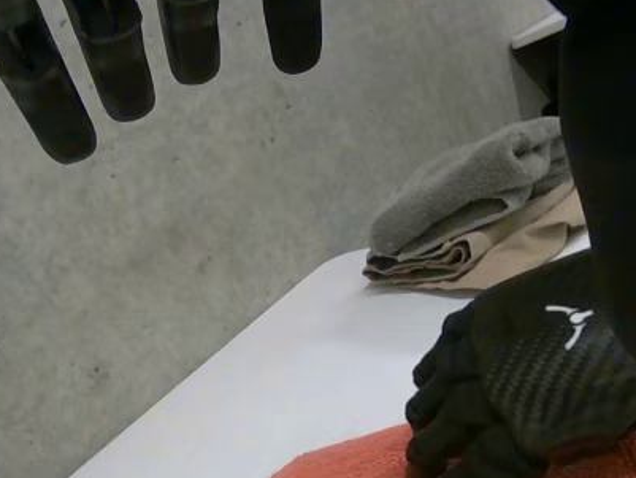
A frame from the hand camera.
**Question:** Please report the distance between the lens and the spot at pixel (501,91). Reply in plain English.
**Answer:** The spot at pixel (501,91) is at a depth of 1.623 m.

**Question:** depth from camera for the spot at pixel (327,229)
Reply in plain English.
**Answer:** The spot at pixel (327,229) appears at a camera distance of 1.039 m.

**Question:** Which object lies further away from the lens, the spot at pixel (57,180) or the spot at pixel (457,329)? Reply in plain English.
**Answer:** Of the spot at pixel (57,180) and the spot at pixel (457,329), the one with the larger depth is the spot at pixel (57,180).

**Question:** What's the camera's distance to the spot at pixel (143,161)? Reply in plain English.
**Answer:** The photo places the spot at pixel (143,161) at a depth of 0.800 m.

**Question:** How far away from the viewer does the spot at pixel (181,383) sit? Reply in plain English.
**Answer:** The distance from the camera to the spot at pixel (181,383) comes out to 0.770 m.

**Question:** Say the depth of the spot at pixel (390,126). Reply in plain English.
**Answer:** The spot at pixel (390,126) is at a depth of 1.223 m.

